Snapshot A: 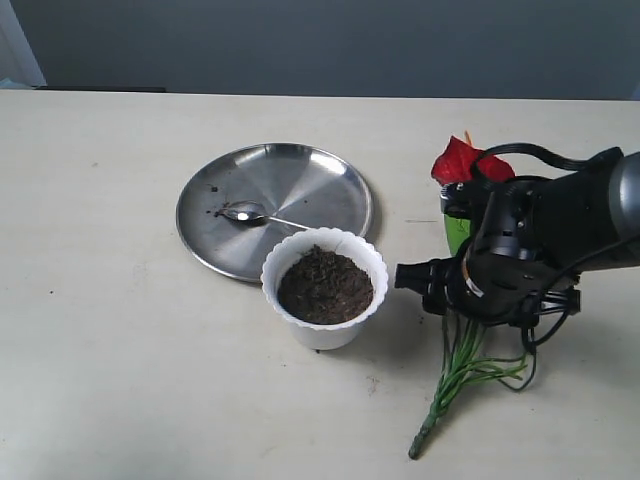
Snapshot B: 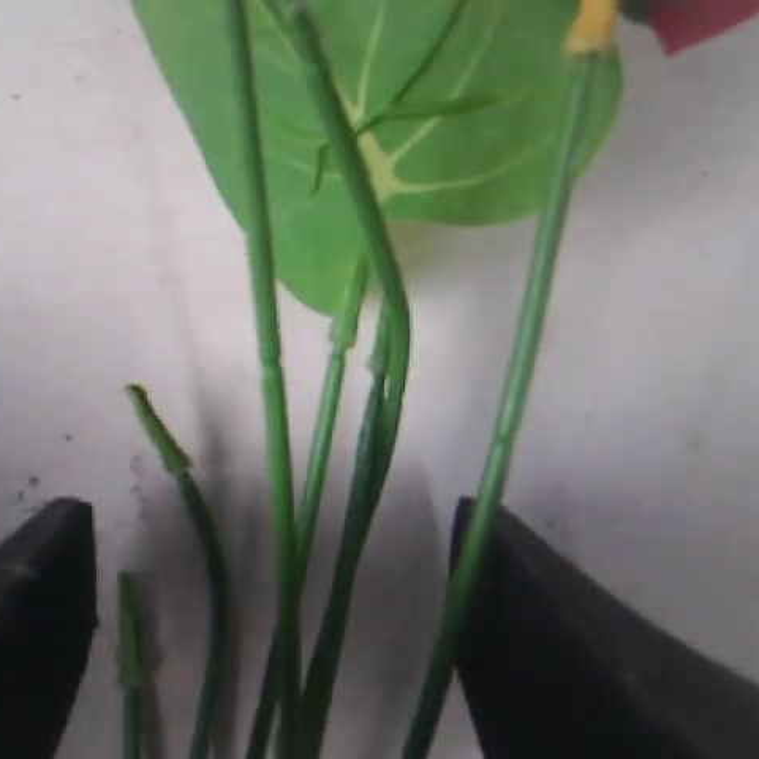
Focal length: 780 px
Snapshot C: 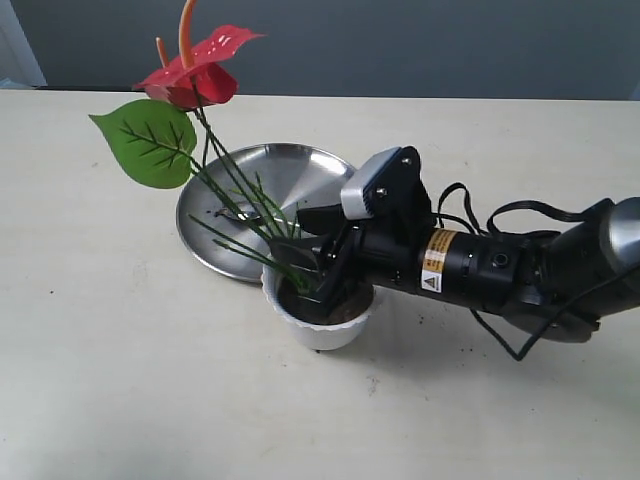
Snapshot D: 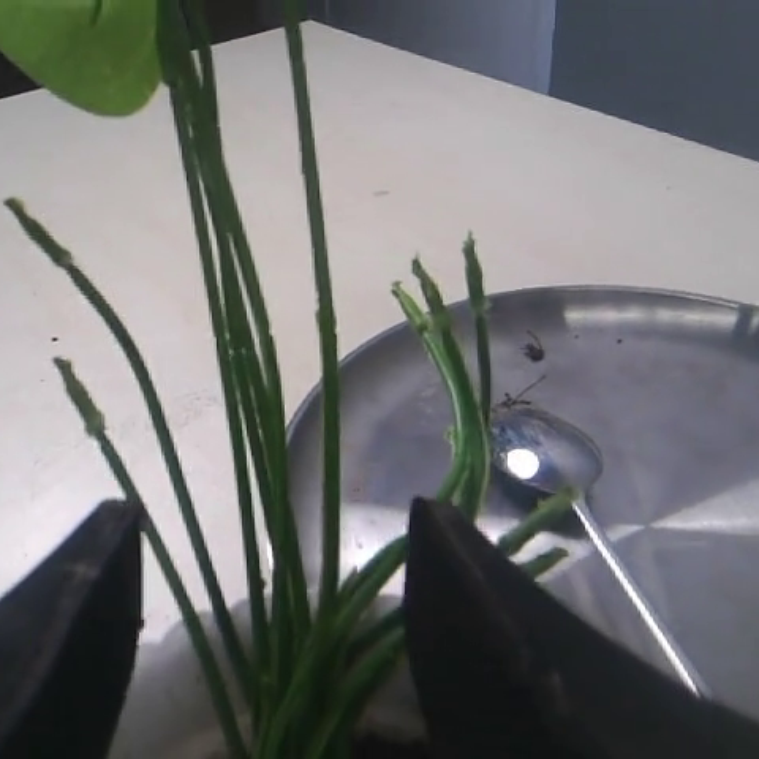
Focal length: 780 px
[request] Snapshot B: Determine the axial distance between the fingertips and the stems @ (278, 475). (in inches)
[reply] 0.8 inches
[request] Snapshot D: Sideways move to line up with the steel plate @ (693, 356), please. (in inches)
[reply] right 7.0 inches
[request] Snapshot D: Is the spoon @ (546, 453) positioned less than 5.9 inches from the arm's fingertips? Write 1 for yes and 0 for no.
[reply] 0
